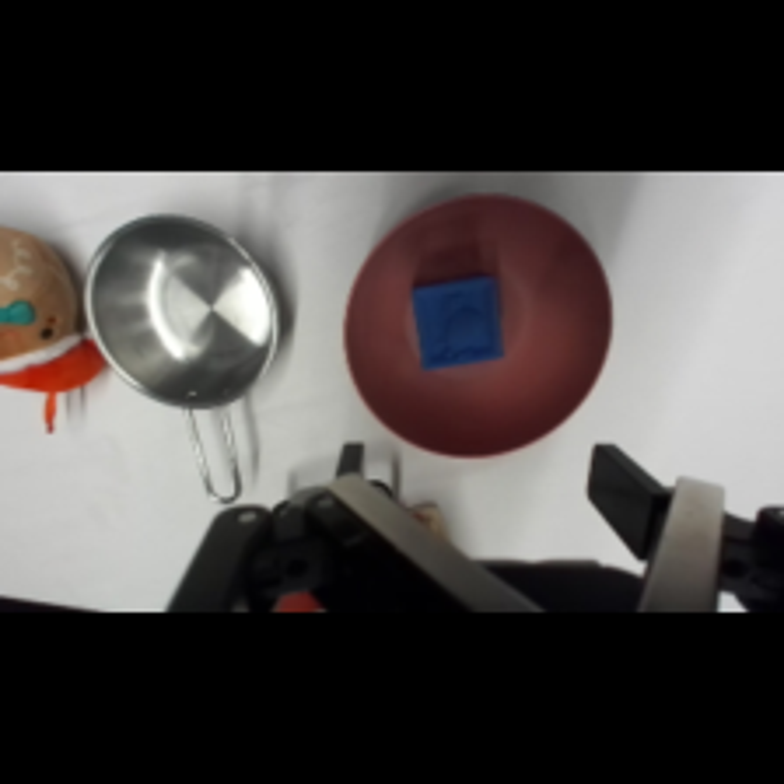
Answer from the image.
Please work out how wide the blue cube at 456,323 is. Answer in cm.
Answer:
5.6
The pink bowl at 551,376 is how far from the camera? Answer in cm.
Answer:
31.4
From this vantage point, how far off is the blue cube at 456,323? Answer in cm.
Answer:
29.7
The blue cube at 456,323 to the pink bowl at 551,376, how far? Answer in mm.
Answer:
83
